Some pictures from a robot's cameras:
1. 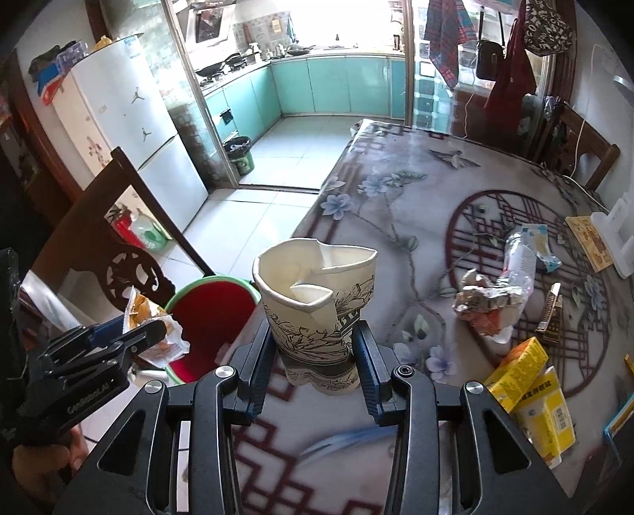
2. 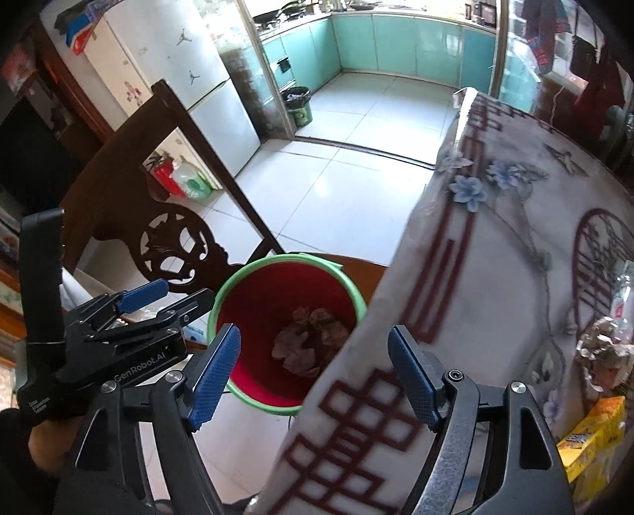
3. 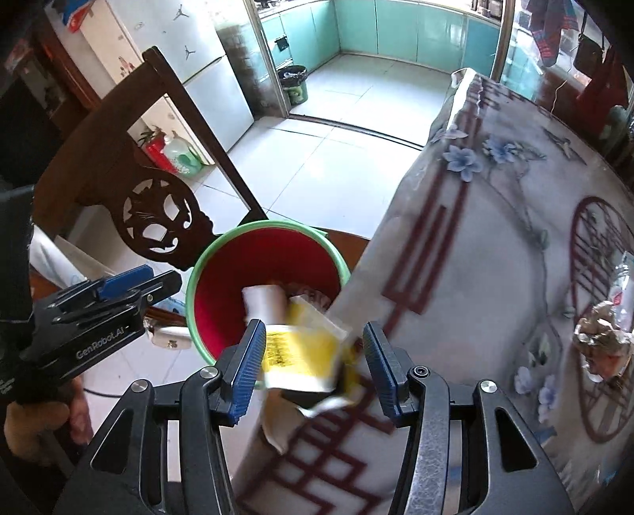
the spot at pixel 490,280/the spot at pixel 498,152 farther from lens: the spot at pixel 498,152
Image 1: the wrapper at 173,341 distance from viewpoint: 17.1 centimetres
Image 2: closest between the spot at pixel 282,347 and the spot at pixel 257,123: the spot at pixel 282,347
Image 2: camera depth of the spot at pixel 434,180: 31.4 centimetres
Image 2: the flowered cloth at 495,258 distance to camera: 22.8 centimetres
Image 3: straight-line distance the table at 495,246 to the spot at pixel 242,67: 178.4 centimetres
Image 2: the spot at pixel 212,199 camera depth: 152.7 centimetres
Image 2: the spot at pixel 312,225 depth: 123.3 centimetres
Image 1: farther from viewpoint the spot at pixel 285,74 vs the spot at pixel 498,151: the spot at pixel 285,74
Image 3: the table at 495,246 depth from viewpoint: 20.9 centimetres
